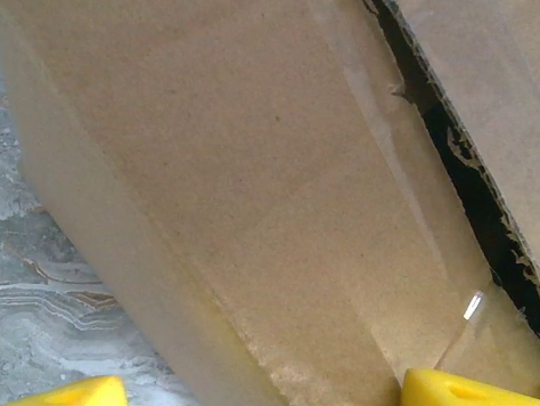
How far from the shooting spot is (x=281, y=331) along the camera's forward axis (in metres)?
0.081

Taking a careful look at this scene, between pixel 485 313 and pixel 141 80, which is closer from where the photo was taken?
pixel 141 80

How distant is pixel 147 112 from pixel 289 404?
58 mm

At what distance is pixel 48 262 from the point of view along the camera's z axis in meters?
0.206

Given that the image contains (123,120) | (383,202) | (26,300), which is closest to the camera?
(123,120)

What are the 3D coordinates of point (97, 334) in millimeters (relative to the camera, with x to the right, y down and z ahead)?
(-85, 64, 212)

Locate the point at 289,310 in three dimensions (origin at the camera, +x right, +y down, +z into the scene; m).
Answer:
(0.004, 0.020, 0.083)

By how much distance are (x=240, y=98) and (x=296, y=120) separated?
0.041 ft

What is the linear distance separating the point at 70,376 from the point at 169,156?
0.173 metres

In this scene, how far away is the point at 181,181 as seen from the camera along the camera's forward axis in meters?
0.079

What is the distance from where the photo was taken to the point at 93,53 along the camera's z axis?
7.5 cm

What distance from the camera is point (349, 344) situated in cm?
8.7

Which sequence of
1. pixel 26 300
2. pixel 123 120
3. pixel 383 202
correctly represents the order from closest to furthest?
1. pixel 123 120
2. pixel 383 202
3. pixel 26 300

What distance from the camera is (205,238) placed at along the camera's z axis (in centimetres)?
7.8

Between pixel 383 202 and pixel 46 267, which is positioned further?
pixel 46 267

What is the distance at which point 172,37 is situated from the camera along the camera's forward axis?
8.1 cm

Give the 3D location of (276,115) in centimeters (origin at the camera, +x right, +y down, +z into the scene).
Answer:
(0.1, -1.7, 9.0)

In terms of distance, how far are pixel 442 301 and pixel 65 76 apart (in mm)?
89

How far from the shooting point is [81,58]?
0.242ft

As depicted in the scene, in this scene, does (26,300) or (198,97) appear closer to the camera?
(198,97)

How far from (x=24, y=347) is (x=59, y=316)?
2.0cm

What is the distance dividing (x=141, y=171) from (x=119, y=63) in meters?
0.019

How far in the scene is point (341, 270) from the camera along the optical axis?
9.0 centimetres
